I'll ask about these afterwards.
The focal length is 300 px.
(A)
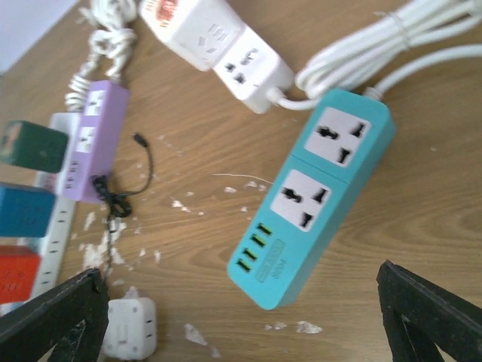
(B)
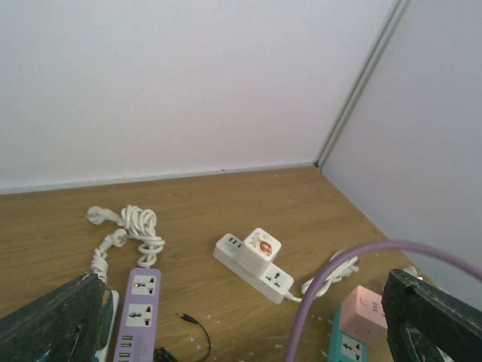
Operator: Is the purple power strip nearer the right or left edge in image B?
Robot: Left
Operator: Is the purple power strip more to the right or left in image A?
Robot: Left
